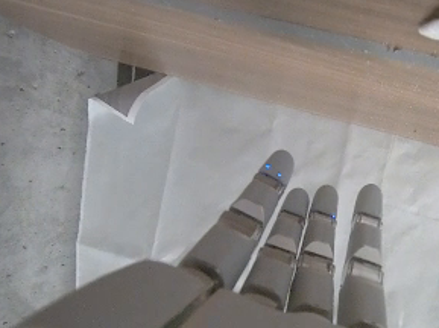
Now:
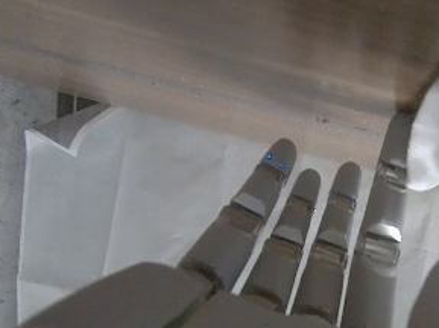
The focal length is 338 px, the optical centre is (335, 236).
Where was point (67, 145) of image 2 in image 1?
[126, 112]
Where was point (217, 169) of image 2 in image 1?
[266, 139]
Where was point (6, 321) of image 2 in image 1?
[66, 284]
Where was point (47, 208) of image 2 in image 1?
[105, 176]
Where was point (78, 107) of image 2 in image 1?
[136, 76]
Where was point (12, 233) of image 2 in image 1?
[74, 200]
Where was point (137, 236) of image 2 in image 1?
[186, 205]
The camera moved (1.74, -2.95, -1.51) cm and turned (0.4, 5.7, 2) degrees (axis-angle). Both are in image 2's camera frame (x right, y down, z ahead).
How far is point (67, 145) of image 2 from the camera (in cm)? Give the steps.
Match in image 1: (126, 112)
Lens distortion: small, but non-square pixels can throw off triangulation
Depth ≈ 42.2 cm
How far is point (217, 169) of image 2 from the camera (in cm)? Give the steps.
Match in image 1: (266, 139)
Lens distortion: small, but non-square pixels can throw off triangulation
Depth ≈ 46.8 cm
